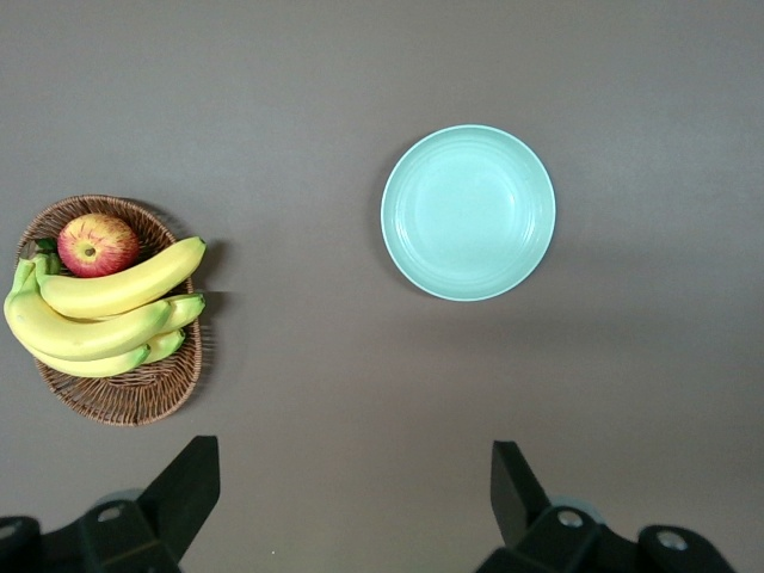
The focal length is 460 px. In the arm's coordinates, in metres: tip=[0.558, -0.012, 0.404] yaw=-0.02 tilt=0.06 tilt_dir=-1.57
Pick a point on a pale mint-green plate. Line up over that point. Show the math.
Pale mint-green plate: at (468, 199)
Spot straight below the gripper: (377, 293)
Offset right in the picture ≈ 0.110 m
Offset up in the picture ≈ 0.110 m
Picture right, in the arm's axes = (cos(yaw), sin(yaw)) = (cos(-0.02), sin(-0.02)) = (1.000, -0.020)
Picture up, in the arm's axes = (-sin(yaw), cos(yaw)) = (0.020, 1.000)
Move = offset right × picture right + offset up × picture up = 0.110 × (1.000, -0.020) + 0.110 × (0.020, 1.000) = (0.112, 0.108) m
Goal = tip + move = (0.558, -0.012) + (0.112, 0.108) = (0.670, 0.096) m
Distance to move = √(0.112² + 0.108²) = 0.156 m
Lined up before the move (within 0.02 m)? 0.156 ≥ 0.02, so no
